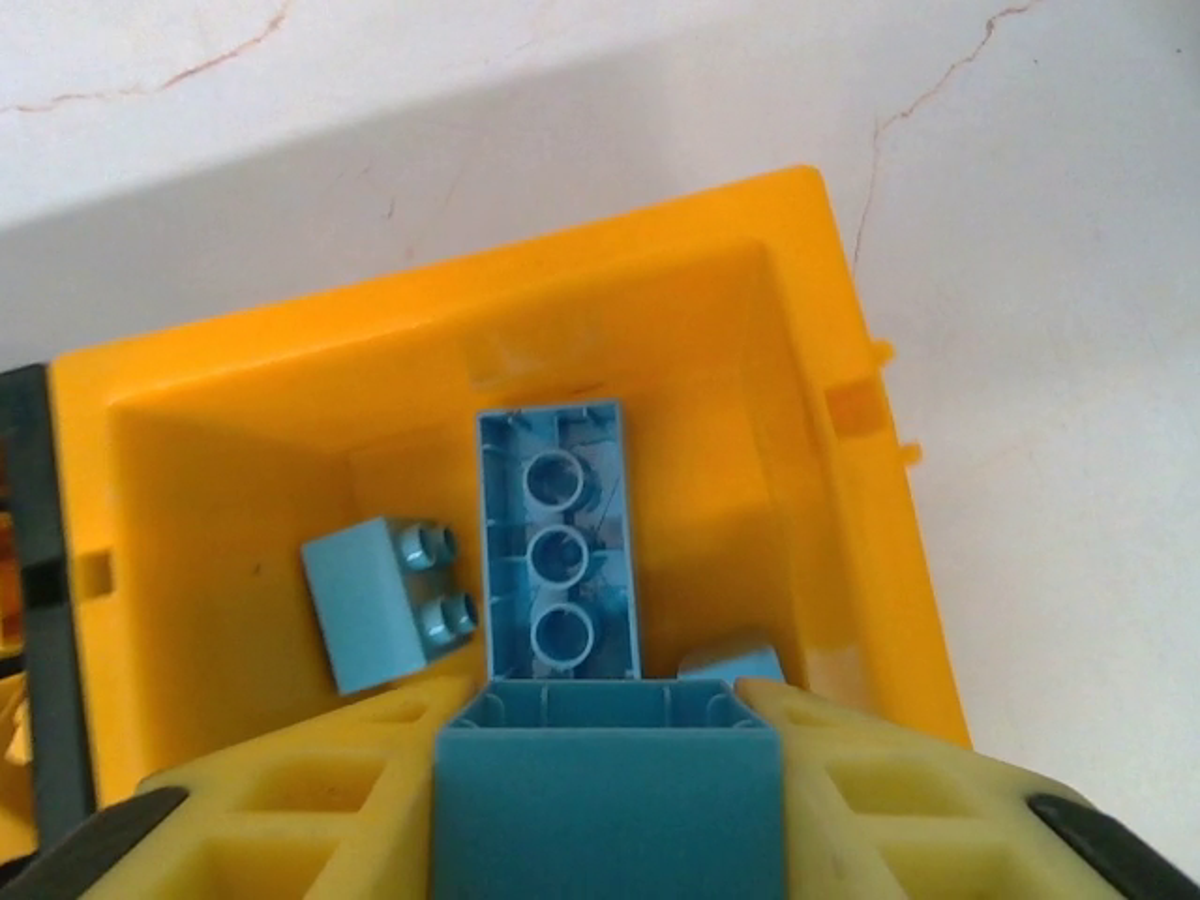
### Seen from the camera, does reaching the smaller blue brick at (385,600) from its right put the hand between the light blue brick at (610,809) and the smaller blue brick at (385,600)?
yes

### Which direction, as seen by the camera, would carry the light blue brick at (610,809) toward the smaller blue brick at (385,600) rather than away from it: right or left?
left

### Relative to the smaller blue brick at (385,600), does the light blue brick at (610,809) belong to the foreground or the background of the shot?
the foreground

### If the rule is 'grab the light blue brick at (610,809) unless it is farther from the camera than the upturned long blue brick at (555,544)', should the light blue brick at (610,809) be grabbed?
yes

